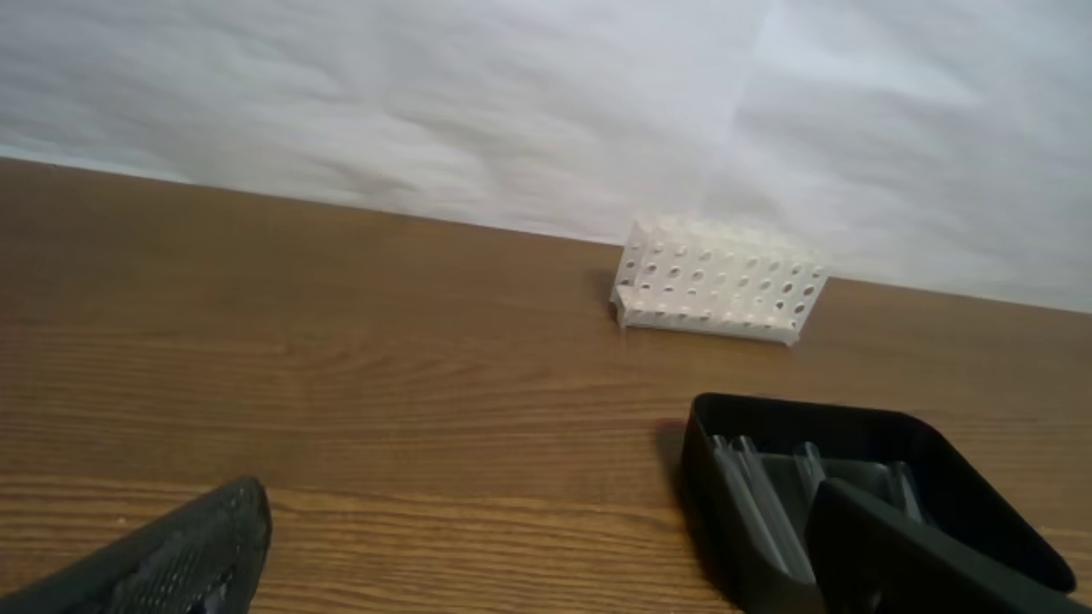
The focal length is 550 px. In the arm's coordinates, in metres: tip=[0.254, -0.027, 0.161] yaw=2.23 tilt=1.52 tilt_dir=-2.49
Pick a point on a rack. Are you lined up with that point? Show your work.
Rack: at (717, 282)
Where the gripper would land if it went straight down: below the image
Gap right in the image: about 0.172 m
Gap up in the image: about 0.370 m
Image right, in the arm's axes = (cos(yaw), sin(yaw)) = (cos(2.23), sin(2.23)) = (-0.612, 0.790)
Image up, in the arm's axes = (-sin(yaw), cos(yaw)) = (-0.790, -0.612)
Move = gap right * image right + gap up * image up = 0.172 * (-0.612, 0.790) + 0.370 * (-0.790, -0.612) = (-0.398, -0.091) m
Goal = tip + move = (0.254, -0.027) + (-0.398, -0.091) = (-0.144, -0.118) m
Length of the move = sqrt((-0.398)^2 + (-0.091)^2) = 0.408 m
Lined up (within 0.02 m)? 0.408 >= 0.02, so no
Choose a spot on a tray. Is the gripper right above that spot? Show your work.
Tray: at (782, 478)
Where the gripper would land if it went straight down: below the image
Gap right in the image: about 0.191 m
Gap up in the image: about 0.199 m
Image right, in the arm's axes = (cos(yaw), sin(yaw)) = (cos(2.23), sin(2.23)) = (-0.612, 0.790)
Image up, in the arm's axes = (-sin(yaw), cos(yaw)) = (-0.790, -0.612)
Move = gap right * image right + gap up * image up = 0.191 * (-0.612, 0.790) + 0.199 * (-0.790, -0.612) = (-0.274, 0.029) m
Goal = tip + move = (0.254, -0.027) + (-0.274, 0.029) = (-0.020, 0.002) m
Length of the move = sqrt((-0.274)^2 + 0.029^2) = 0.276 m
Lined up (within 0.02 m)? 0.276 >= 0.02, so no
